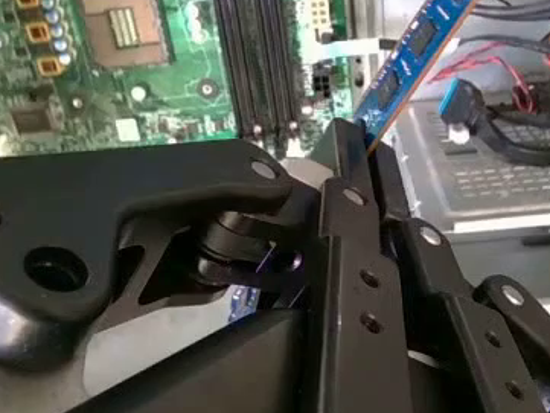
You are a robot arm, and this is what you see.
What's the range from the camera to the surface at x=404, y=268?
approx. 117 millimeters
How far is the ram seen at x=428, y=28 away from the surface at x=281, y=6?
approx. 180 millimeters
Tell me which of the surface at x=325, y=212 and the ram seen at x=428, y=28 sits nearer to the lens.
the surface at x=325, y=212
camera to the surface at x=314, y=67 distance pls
approx. 328 millimeters
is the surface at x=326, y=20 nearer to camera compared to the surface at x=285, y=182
no
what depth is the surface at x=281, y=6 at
approx. 311 millimeters
